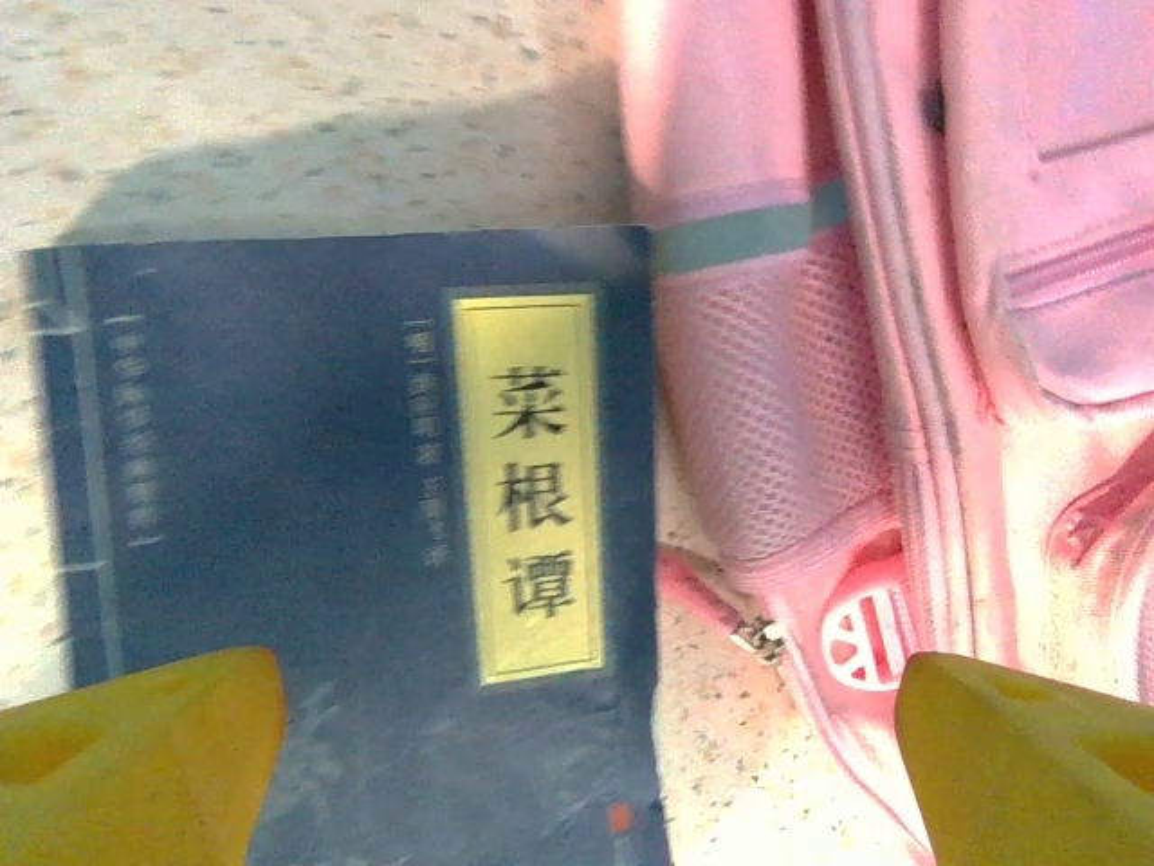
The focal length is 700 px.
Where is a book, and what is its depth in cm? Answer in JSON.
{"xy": [343, 542], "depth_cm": 15.8}
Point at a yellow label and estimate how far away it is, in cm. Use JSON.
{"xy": [525, 488], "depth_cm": 16.4}
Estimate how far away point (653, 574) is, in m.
0.171
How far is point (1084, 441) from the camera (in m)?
0.163
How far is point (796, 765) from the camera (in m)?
0.215
